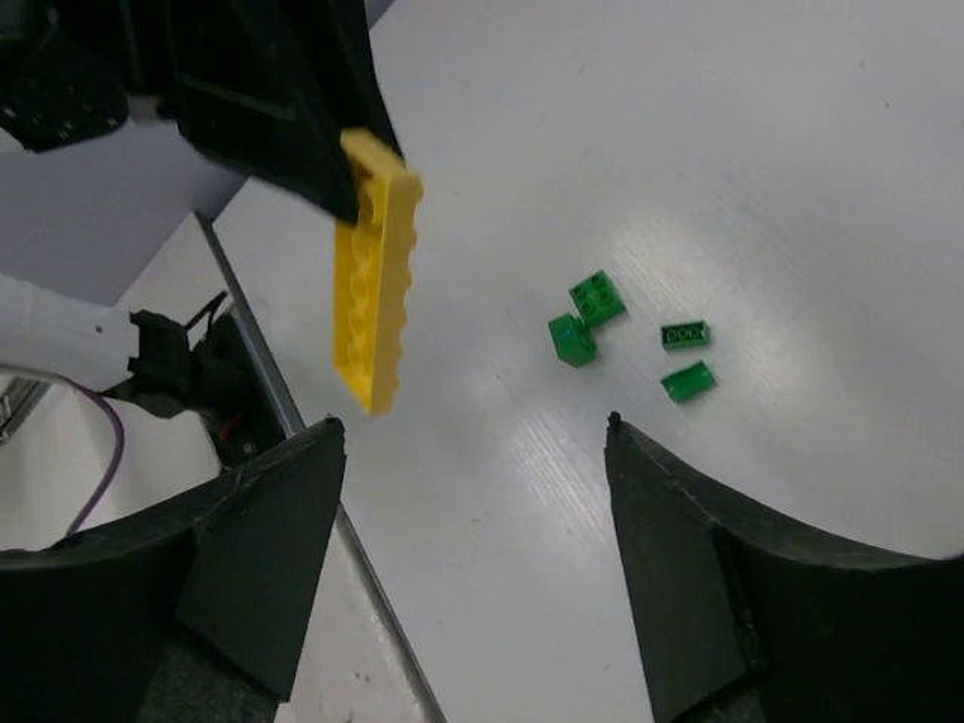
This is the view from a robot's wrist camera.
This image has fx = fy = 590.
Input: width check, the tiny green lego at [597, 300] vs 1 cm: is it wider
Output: Yes
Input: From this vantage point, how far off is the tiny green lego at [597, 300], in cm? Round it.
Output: About 46 cm
